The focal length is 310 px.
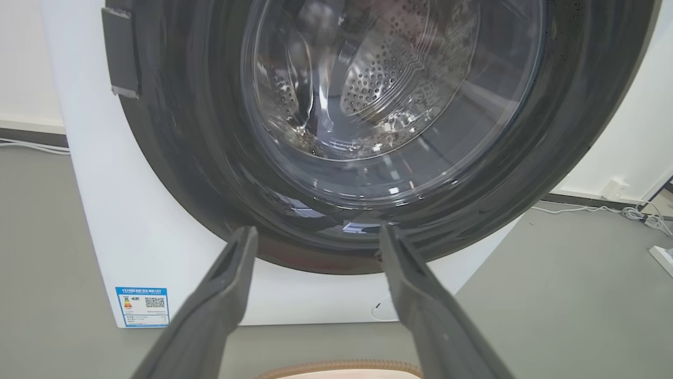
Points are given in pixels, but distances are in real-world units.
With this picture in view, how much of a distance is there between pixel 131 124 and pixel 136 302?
12.00 inches

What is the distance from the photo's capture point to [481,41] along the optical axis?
0.336 metres

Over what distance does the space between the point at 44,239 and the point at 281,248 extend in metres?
0.578

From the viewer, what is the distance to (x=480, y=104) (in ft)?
1.217

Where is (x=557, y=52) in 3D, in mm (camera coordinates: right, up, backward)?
(218, 136, -312)

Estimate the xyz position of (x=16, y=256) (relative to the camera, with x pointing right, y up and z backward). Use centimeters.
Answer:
(-61.1, -12.9, -54.2)

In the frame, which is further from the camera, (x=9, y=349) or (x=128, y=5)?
(x=9, y=349)

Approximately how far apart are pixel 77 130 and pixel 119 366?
379 millimetres

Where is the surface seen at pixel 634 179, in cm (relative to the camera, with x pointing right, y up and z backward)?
(118.2, 4.2, -125.0)

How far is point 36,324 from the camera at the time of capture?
1.498ft

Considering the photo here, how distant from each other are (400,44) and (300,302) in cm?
40.4

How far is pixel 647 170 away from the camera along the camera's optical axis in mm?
1235

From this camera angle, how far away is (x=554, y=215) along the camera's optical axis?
3.757 ft

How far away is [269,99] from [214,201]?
0.389 ft

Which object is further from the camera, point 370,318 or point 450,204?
point 370,318

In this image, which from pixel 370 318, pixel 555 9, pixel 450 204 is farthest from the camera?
pixel 370 318

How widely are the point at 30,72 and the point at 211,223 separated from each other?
2.913ft

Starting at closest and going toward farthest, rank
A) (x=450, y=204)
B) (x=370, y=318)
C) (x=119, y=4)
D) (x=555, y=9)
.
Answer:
1. (x=119, y=4)
2. (x=555, y=9)
3. (x=450, y=204)
4. (x=370, y=318)

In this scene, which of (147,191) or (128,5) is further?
(147,191)

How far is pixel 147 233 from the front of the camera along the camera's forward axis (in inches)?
13.92

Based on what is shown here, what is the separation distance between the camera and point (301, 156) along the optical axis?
0.353m

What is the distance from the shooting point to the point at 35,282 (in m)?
0.513

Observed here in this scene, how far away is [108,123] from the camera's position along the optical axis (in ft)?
0.869
